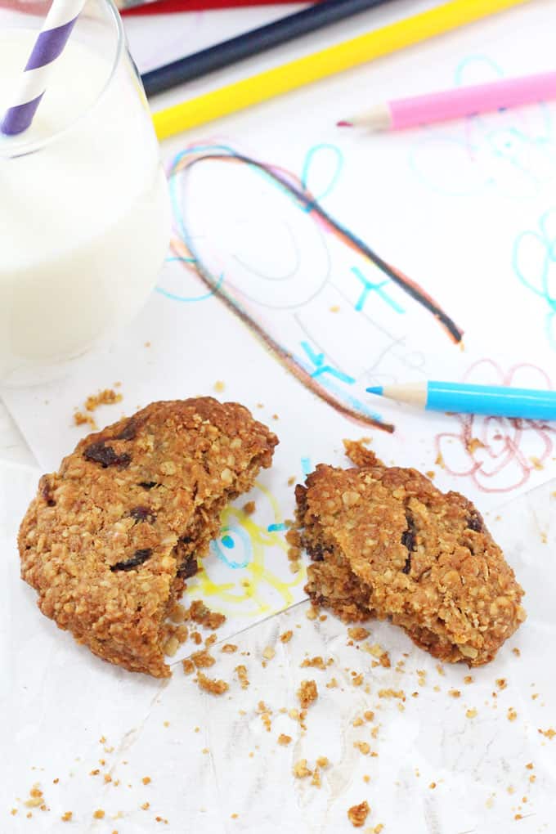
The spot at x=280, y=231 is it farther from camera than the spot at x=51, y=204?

Yep.

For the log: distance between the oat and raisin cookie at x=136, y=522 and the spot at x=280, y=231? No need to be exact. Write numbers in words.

Twelve centimetres.

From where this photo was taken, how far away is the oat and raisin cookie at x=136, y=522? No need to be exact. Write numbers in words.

Thirty-nine centimetres.

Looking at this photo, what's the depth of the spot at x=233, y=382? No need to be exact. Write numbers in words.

Forty-four centimetres.

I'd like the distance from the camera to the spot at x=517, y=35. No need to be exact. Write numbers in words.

Fifty centimetres.

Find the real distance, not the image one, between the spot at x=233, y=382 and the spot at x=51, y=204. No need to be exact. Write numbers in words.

Nine centimetres.

